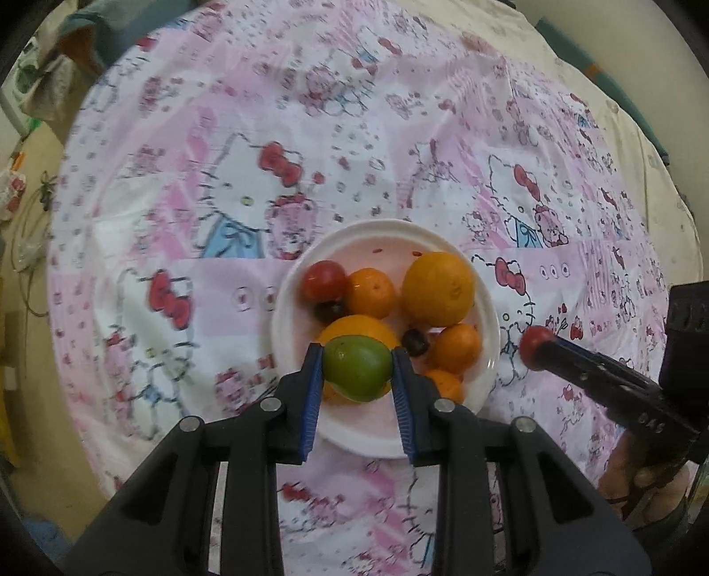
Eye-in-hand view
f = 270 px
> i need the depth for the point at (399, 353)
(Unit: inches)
4.3
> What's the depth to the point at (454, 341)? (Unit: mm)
206
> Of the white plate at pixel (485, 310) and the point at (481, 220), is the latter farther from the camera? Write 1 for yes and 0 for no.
1
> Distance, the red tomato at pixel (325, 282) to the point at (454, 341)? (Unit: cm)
11.2
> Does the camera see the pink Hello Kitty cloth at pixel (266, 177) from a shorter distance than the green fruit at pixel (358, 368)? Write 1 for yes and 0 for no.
0
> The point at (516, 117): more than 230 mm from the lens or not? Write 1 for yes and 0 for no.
1
